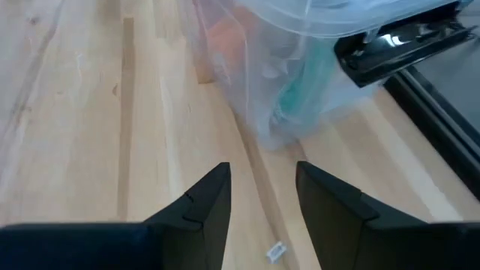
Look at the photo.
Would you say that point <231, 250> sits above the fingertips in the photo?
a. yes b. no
b
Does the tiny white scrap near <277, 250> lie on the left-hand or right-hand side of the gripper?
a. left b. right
b
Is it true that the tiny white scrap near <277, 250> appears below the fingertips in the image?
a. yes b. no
a
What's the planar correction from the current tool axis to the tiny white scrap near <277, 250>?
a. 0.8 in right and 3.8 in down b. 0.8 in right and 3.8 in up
a
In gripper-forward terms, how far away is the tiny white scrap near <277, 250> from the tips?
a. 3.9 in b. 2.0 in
b
